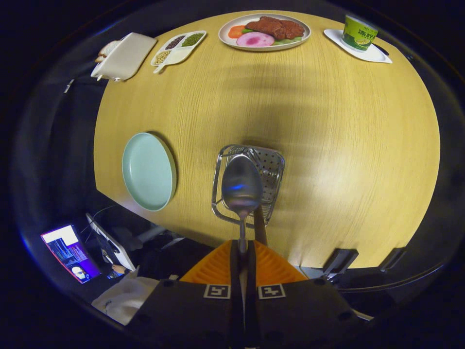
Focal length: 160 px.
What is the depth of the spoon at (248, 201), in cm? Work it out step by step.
Physical span: about 3.1 cm
Opposite edges: (228, 208), (260, 198)
Span in pixels = sqrt((260 - 228)^2 + (208 - 198)^2) = 34 px
Distance = focal length * physical span / span in pixels = 160 * 3.1 / 34 = 14.6 cm
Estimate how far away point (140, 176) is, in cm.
35.8
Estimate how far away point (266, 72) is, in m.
0.223
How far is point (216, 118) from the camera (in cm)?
27.1
